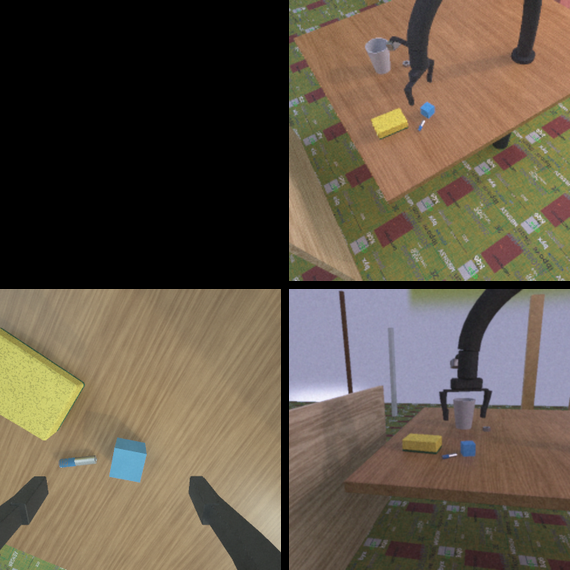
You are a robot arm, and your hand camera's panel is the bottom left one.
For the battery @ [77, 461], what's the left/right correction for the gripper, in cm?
5.4 cm left or so.

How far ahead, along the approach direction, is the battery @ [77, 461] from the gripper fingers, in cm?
Approximately 9.0 cm.

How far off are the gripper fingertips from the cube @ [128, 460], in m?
About 0.067 m.

